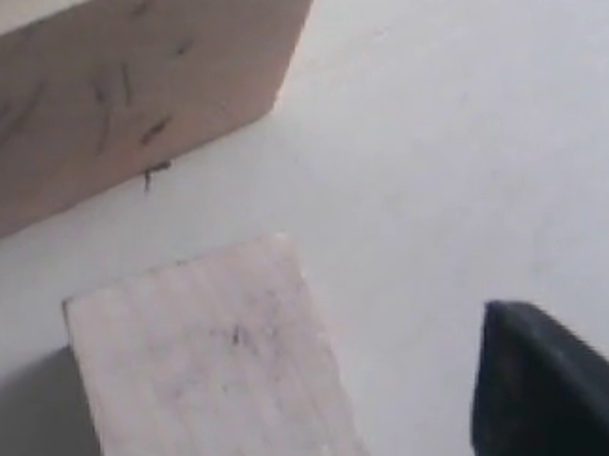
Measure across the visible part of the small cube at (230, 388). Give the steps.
Physical size ≈ 3.7 cm
Edges: (99, 434), (331, 354)
Apparent size = √((331 - 99)² + (434 - 354)²) = 245 px
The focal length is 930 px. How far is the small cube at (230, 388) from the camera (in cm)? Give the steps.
Depth = focal length · physical size / apparent size = 930 · 3.7 / 245 = 14.0 cm
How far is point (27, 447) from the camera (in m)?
0.172
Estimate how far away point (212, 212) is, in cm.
19.5
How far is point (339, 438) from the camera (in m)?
0.140
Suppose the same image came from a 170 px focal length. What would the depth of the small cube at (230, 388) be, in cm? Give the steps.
Depth = focal length · physical size / apparent size = 170 · 3.7 / 245 = 2.6 cm
